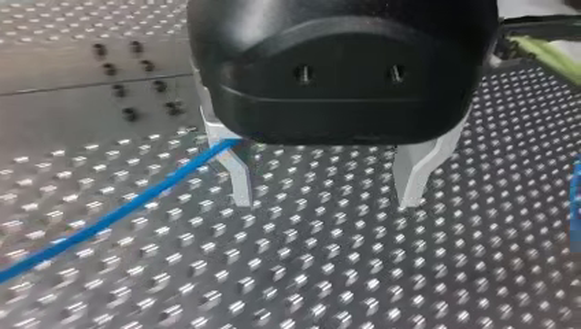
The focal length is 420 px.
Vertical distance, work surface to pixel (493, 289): 0.0 centimeters.
